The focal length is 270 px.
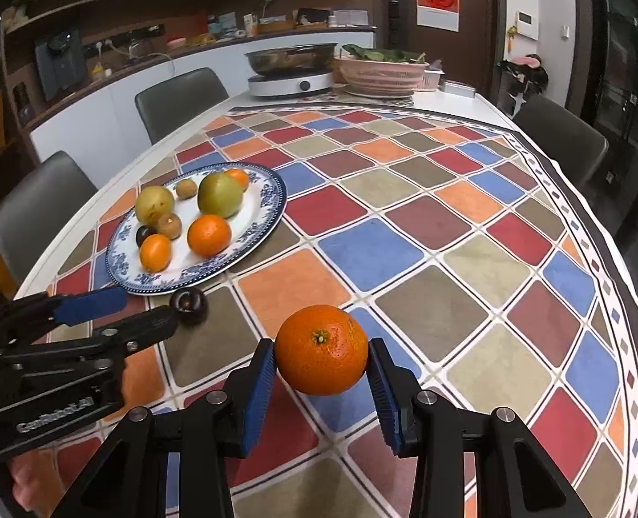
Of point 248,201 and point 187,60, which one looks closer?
point 248,201

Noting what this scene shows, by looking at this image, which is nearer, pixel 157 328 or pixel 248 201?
pixel 157 328

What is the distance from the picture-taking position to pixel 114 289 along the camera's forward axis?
0.481 feet

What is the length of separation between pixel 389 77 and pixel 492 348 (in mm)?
610

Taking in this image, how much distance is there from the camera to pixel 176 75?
986 mm

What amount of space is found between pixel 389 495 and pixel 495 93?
7.721 ft

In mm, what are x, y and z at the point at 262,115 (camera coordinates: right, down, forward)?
(-126, -322, 546)

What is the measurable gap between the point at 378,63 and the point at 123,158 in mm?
999

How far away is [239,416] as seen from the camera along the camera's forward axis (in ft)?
0.23

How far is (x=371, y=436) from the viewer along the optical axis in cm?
12.9

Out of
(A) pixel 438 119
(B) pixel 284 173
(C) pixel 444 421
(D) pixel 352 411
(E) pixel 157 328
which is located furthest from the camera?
(A) pixel 438 119

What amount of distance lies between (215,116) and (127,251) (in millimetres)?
511

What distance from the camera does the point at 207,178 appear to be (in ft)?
0.82

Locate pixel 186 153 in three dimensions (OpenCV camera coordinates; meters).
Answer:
(-0.242, -0.196, 0.436)

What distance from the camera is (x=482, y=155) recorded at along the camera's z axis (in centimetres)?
36.6

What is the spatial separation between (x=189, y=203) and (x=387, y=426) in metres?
0.31

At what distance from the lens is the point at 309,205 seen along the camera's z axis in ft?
0.92

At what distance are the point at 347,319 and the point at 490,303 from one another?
5.54 inches

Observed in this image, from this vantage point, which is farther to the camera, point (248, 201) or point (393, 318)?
point (248, 201)

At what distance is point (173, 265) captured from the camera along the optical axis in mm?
230

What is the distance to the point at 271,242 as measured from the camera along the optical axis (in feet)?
0.81

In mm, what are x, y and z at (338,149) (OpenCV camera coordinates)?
(28, -160, 377)

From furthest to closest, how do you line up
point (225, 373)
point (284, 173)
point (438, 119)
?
1. point (438, 119)
2. point (284, 173)
3. point (225, 373)
